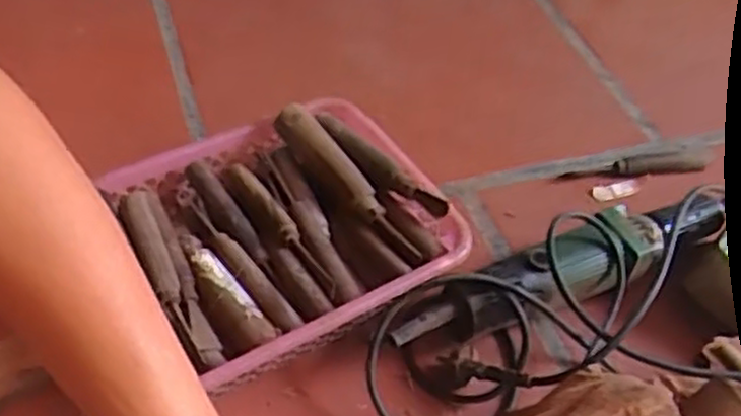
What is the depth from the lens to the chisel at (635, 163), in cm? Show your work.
Opposite edges: (560, 175), (713, 160)
Real size across the line of sight ≈ 17.1 cm
Size in the image = √((713 − 560)² + (175 − 160)²) = 154 px
Focal length ≈ 780 px
Distance = focal length × real size / size in the image = 780 × 17.1 / 154 = 86.6 cm
